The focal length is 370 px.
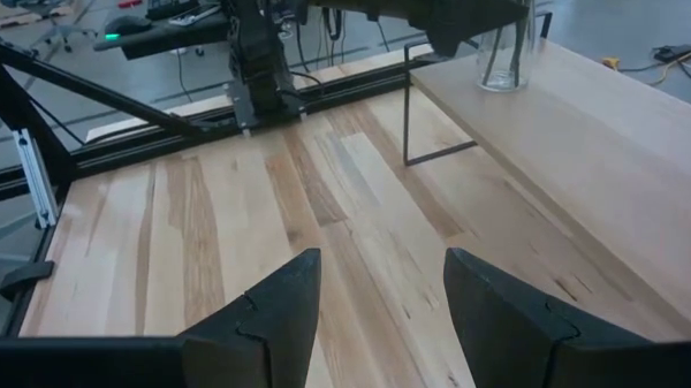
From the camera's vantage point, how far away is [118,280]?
1.516ft

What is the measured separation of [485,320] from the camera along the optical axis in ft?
0.265

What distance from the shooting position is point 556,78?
1.357 feet

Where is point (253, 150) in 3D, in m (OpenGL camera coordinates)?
(-0.156, 0.075, -0.642)

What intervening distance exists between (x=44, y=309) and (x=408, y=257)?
1.431 ft

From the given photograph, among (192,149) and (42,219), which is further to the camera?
(192,149)

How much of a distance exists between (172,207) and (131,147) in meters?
0.199

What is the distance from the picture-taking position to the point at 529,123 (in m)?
0.356

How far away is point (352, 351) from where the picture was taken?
0.360 metres

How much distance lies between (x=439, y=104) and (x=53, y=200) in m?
0.585

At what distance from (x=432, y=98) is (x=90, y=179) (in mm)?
578

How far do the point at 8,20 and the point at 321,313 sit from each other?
5490 mm

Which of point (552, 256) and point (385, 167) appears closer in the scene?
point (552, 256)

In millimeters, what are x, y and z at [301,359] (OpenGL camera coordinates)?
(-10, -36, -81)

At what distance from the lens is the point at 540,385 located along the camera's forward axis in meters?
0.062

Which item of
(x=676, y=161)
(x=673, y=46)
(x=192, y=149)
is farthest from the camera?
(x=673, y=46)

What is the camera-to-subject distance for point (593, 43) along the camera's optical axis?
8.807 feet

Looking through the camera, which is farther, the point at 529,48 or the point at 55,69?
the point at 55,69

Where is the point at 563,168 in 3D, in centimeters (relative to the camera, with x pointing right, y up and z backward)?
(17.9, 2.1, -30.4)

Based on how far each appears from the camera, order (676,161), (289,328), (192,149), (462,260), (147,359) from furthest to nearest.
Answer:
(192,149) > (676,161) > (462,260) > (289,328) > (147,359)

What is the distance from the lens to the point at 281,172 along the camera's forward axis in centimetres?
58.6

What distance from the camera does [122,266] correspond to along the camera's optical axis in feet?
1.566

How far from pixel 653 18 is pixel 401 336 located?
12.139ft
